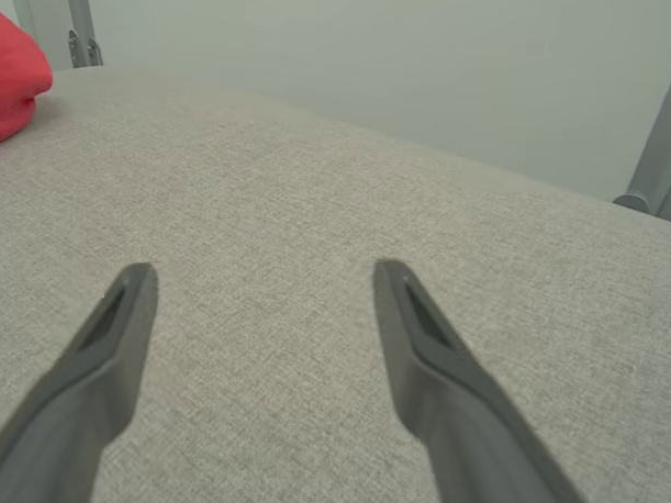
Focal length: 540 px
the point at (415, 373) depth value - 9 cm
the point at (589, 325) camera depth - 24 cm
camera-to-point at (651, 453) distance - 20 cm
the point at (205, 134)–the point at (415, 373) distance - 33 cm
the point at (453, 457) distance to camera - 8 cm
